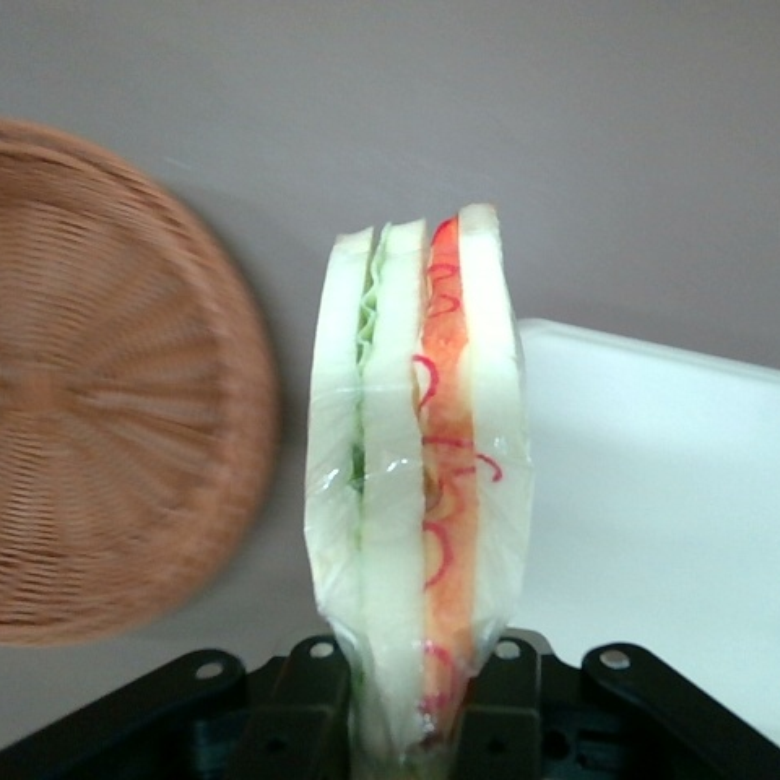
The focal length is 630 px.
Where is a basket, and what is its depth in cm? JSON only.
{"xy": [111, 426], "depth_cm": 38.8}
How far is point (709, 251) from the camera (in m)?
0.394
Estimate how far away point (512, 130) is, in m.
0.381
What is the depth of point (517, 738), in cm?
8.7
